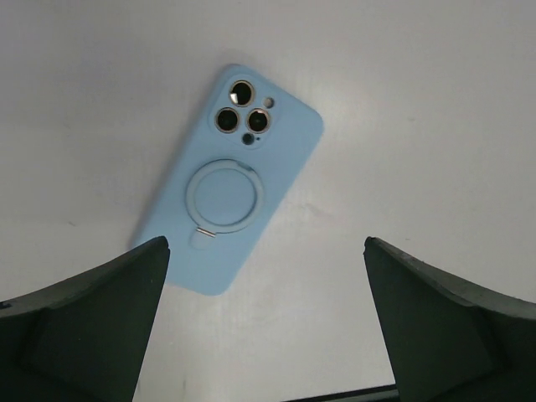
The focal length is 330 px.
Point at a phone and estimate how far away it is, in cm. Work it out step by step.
Location: (254, 137)
Edges: (178, 156), (272, 214)
Size in the image = √((272 - 178)² + (214 - 156)²) = 110 px
Actual size ≈ 8.3 cm
Depth = focal length · actual size / size in the image = 330 · 8.3 / 110 = 24.9 cm
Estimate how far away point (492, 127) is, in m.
0.27
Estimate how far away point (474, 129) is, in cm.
26.7
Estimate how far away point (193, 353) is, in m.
0.30
